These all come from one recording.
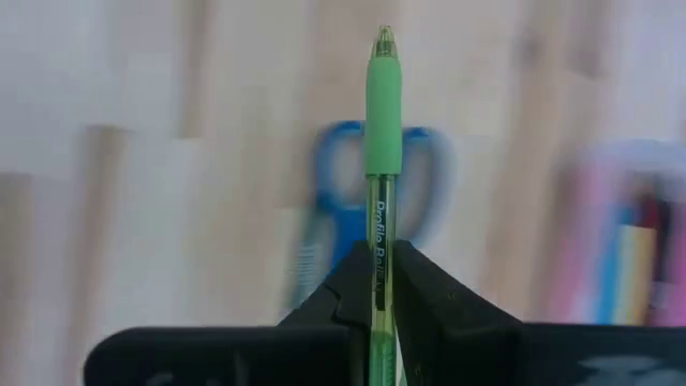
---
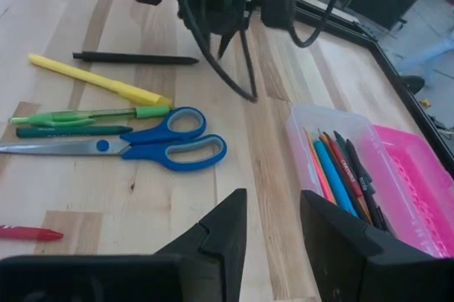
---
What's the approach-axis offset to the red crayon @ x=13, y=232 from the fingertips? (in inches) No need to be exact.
2 inches.

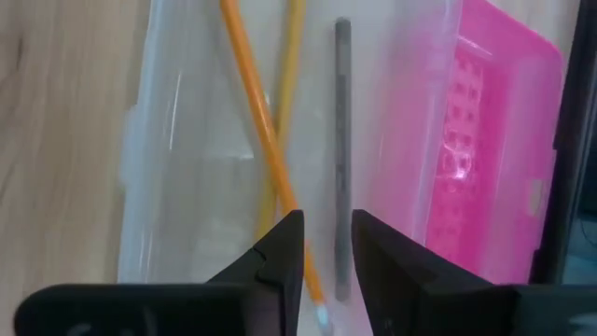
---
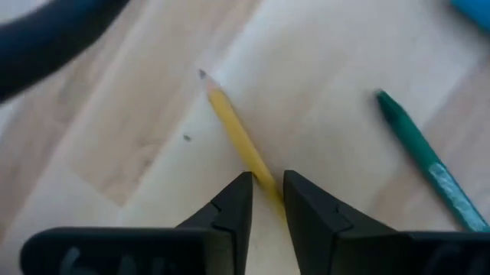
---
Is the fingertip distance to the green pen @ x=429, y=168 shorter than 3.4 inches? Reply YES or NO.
YES.

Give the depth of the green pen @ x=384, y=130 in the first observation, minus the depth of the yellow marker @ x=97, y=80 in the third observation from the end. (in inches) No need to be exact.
-7 inches.

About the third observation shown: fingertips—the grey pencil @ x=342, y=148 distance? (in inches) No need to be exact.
3 inches.

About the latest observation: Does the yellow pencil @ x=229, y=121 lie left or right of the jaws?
Left.

